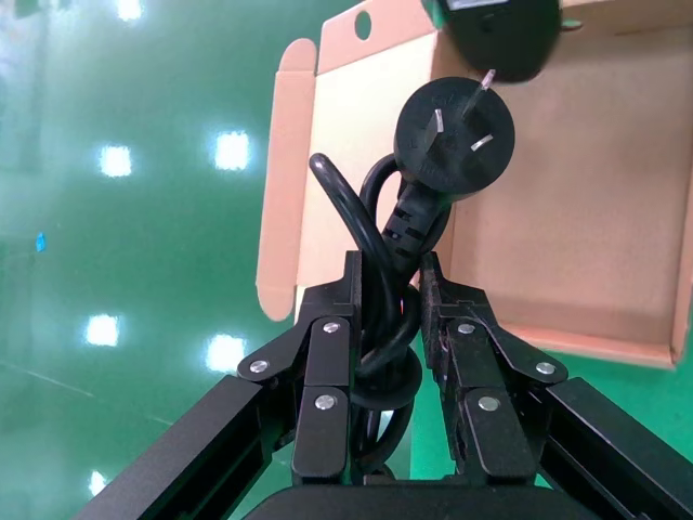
Work out whether the round plug at pixel column 454, row 137 or the spot at pixel column 93, row 250 is the more distant one. the spot at pixel column 93, row 250
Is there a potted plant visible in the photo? No, there is no potted plant visible.
The spot at pixel column 643, row 368 is how far from the round plug at pixel column 454, row 137? Measure in cm. ~26.1cm
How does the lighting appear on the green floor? Bright overhead lights reflected as white spots
i need the depth for the spot at pixel column 575, row 337
Measure in cm. ~33.2cm
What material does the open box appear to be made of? Brown cardboard
